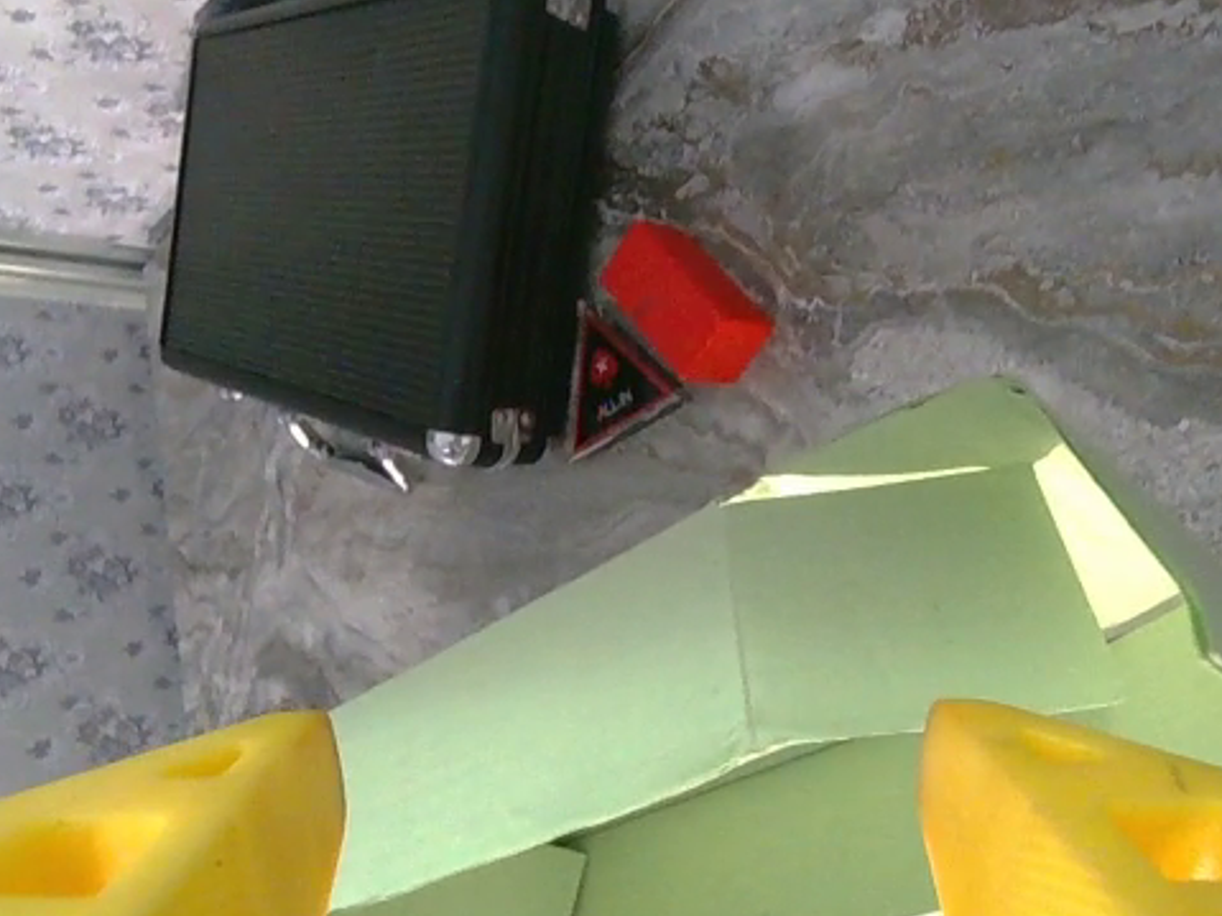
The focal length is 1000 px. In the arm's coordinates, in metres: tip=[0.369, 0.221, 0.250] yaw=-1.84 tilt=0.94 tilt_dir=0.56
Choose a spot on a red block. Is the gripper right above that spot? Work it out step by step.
Red block: at (684, 299)
Spot straight below the gripper: (979, 667)
Error right in the picture ≈ -0.163 m
Error up in the picture ≈ 0.098 m
Picture right, in the arm's axes = (cos(yaw), sin(yaw)) = (cos(-1.84), sin(-1.84)) = (-0.266, -0.964)
Picture up, in the arm's axes = (-sin(yaw), cos(yaw)) = (0.964, -0.266)
Move = error right · picture right + error up · picture up = -0.163 · (-0.266, -0.964) + 0.098 · (0.964, -0.266) = (0.138, 0.131) m
New position = tip + move = (0.369, 0.221) + (0.138, 0.131) = (0.507, 0.352) m
Length of the move = √(0.138² + 0.131²) = 0.190 m
Lined up (within 0.02 m)? 0.190 ≥ 0.02, so no
